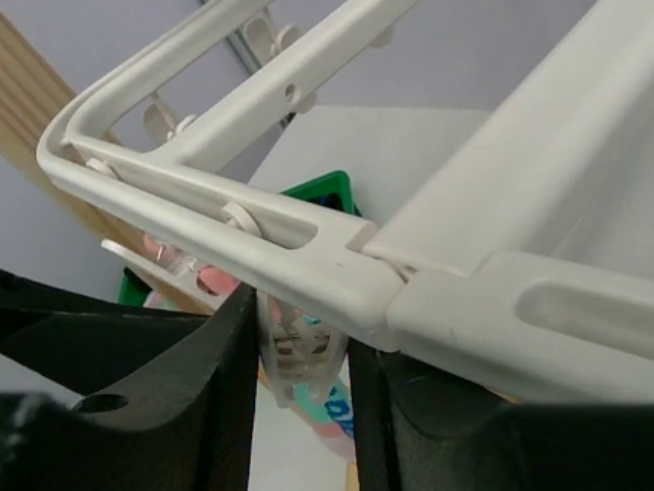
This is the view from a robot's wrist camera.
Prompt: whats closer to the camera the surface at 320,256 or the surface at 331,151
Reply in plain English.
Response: The surface at 320,256 is nearer the lens.

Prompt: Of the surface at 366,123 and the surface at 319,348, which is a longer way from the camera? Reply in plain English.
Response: It would be the surface at 366,123.

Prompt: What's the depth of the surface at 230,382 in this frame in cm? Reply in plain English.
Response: It's 9.3 cm away.

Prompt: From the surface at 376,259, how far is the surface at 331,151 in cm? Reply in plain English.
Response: I get 82.3 cm.

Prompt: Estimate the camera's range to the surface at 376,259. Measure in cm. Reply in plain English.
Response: Depth: 11.0 cm.

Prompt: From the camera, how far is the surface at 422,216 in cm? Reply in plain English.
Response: Somewhere near 11.5 cm.

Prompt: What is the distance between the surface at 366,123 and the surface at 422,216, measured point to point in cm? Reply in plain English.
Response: Just about 82.9 cm.

